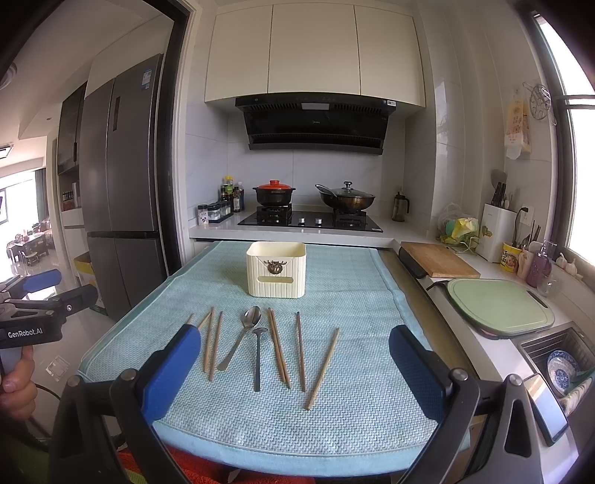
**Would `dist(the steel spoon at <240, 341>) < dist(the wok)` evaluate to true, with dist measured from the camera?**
Yes.

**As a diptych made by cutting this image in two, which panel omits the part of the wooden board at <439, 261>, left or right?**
Left.

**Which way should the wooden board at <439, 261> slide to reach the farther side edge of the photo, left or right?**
Left.

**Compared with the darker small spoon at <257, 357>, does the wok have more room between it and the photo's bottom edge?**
Yes.

